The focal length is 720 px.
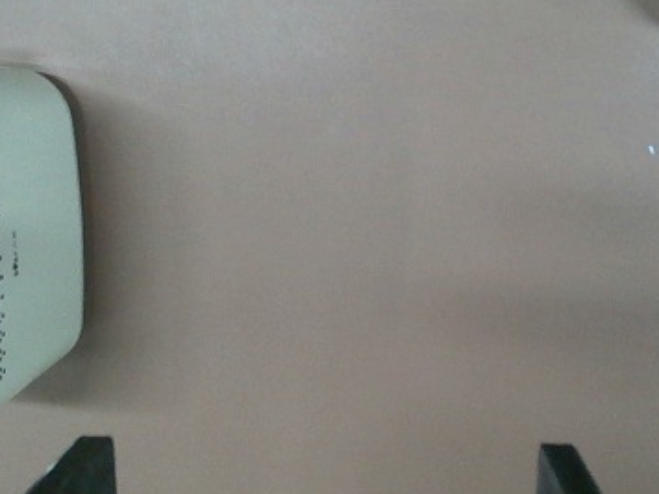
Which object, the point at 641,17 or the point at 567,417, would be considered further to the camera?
the point at 567,417

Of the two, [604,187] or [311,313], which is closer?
[604,187]

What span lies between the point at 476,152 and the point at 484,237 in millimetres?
71

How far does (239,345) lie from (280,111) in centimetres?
20.3

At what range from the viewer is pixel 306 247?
1.983 feet

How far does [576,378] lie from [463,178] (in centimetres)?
19.7

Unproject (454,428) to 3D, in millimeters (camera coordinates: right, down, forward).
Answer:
(109, 157, 625)

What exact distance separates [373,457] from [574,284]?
0.761 feet

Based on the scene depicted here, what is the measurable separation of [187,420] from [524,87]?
0.41 m

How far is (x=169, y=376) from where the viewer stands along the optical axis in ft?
2.11

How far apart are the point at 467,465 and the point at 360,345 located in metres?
0.14

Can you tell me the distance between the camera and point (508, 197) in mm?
577

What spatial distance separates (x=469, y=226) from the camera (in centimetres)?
58.6

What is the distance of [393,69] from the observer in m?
0.56

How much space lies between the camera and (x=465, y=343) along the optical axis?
607 mm

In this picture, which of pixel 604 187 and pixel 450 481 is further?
pixel 450 481

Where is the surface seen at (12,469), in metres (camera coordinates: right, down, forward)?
(-0.288, 0.202, 0.680)

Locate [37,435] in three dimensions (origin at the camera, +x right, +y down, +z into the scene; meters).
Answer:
(-0.262, 0.170, 0.670)

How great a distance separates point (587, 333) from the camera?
0.59m

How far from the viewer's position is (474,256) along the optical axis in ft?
1.94

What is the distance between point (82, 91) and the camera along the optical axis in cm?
59.6
